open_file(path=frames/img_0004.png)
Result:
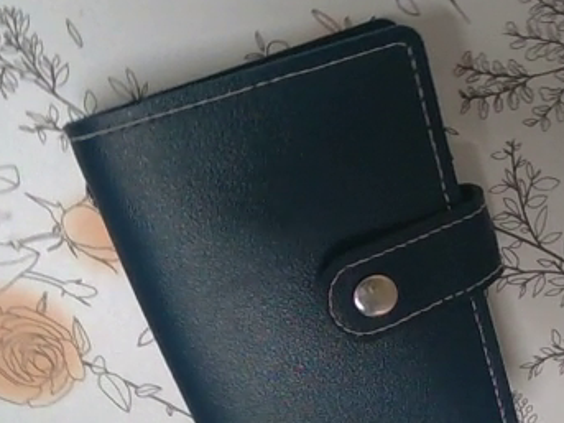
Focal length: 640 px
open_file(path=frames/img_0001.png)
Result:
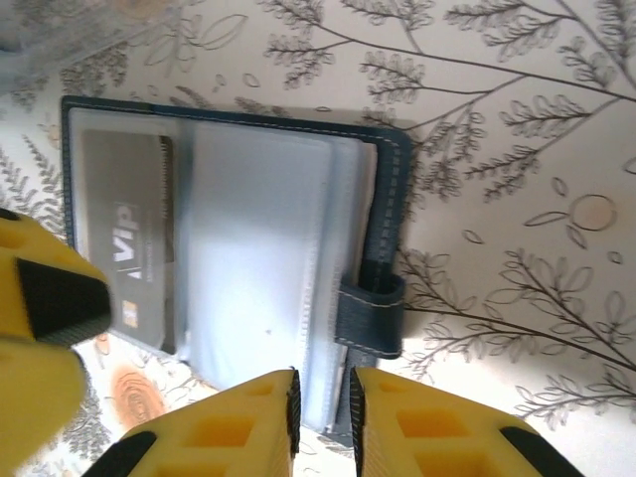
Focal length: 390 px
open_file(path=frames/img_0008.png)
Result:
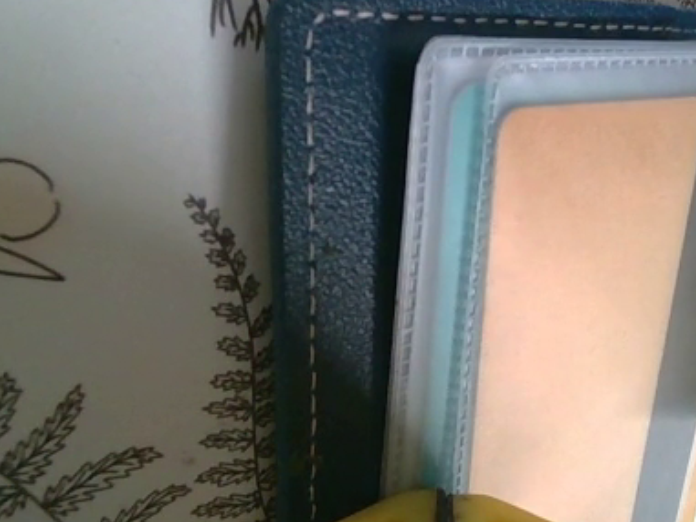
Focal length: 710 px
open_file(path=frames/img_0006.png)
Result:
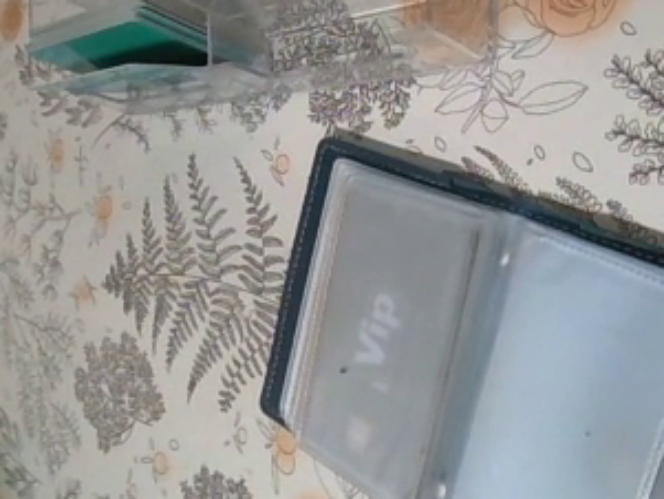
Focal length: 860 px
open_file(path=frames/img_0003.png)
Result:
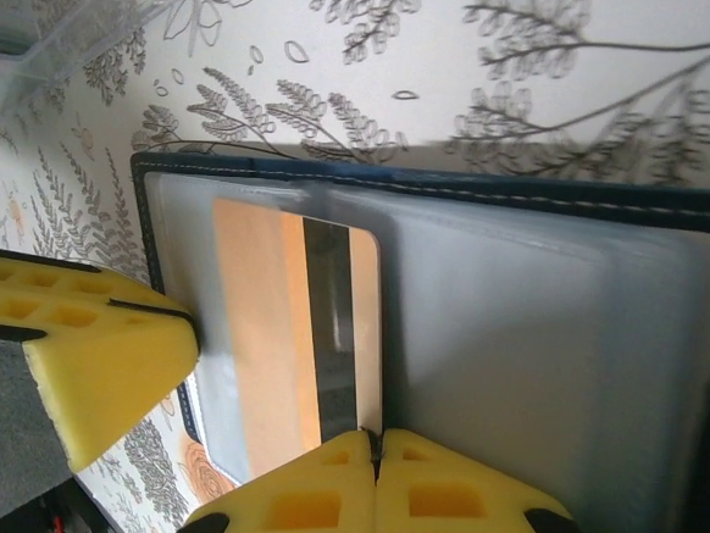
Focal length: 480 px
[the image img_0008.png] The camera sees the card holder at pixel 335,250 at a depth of 7.6 centimetres.
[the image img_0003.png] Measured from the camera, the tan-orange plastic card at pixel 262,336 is 11.0 centimetres away.
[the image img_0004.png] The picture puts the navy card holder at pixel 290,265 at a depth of 14.0 centimetres.
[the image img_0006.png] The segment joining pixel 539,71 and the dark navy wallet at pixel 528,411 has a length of 9.4 centimetres.
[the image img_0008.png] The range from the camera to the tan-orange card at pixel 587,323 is 9.3 centimetres.
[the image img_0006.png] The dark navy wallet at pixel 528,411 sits 23.9 centimetres from the camera.
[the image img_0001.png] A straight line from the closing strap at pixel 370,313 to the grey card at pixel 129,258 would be 10.6 centimetres long.
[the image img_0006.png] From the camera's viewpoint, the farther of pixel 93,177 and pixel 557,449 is pixel 93,177.
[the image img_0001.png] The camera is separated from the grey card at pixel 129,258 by 15.9 centimetres.
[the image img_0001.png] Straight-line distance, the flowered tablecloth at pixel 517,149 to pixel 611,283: 3.9 centimetres.
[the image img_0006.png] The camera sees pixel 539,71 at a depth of 24.8 centimetres.
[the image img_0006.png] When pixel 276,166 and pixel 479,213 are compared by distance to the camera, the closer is pixel 479,213.
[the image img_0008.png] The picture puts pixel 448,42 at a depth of 7.1 centimetres.
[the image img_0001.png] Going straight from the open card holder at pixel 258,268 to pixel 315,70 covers 6.5 centimetres.
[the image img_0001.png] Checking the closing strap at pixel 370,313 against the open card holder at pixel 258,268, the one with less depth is the closing strap.
